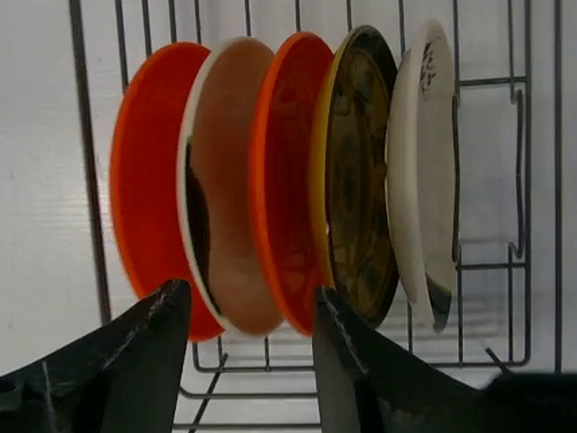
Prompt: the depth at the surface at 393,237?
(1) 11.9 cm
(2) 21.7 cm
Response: (2) 21.7 cm

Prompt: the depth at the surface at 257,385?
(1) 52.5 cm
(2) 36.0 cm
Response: (2) 36.0 cm

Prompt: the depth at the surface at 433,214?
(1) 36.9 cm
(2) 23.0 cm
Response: (2) 23.0 cm

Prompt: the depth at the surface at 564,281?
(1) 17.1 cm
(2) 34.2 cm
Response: (2) 34.2 cm

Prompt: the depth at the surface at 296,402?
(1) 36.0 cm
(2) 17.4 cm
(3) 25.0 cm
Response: (1) 36.0 cm

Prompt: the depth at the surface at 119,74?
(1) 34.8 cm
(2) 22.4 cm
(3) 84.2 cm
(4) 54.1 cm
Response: (1) 34.8 cm

